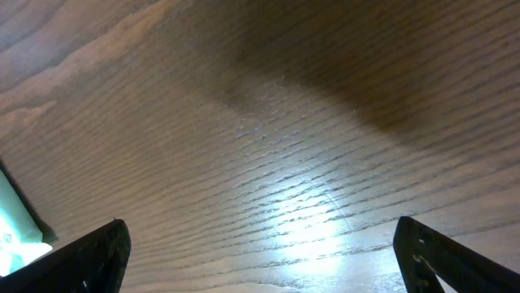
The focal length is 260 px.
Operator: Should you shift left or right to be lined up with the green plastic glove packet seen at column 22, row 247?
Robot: The green plastic glove packet seen at column 22, row 247 lies to the gripper's left.
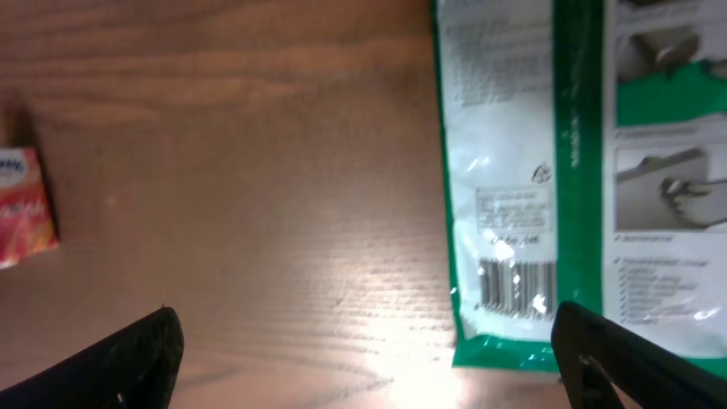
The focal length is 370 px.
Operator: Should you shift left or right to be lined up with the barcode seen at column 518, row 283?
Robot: The barcode seen at column 518, row 283 lies to the gripper's right.
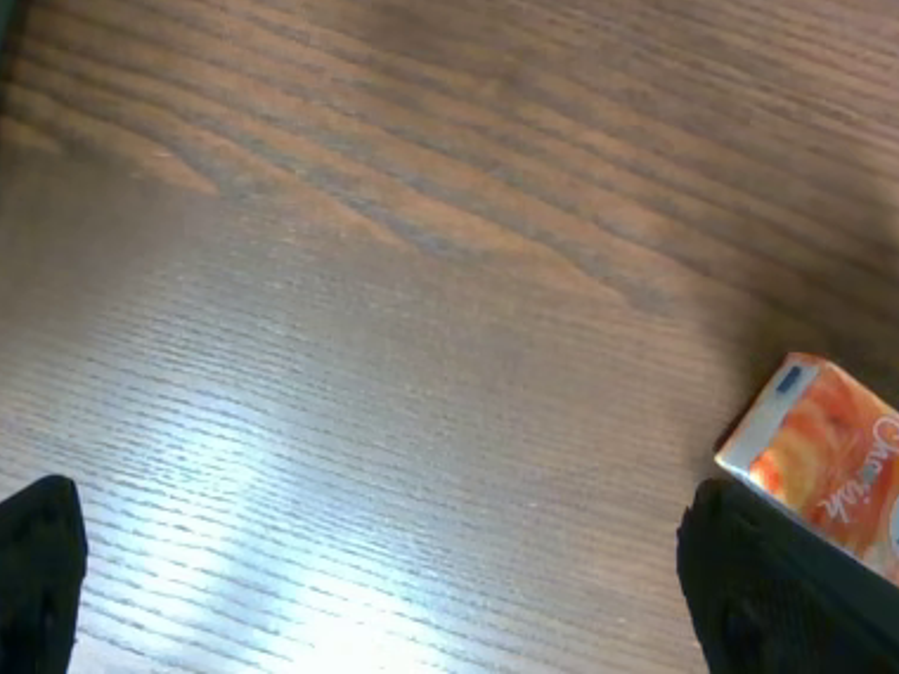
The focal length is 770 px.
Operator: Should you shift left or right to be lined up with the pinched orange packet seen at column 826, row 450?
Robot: The pinched orange packet seen at column 826, row 450 lies to the gripper's right.
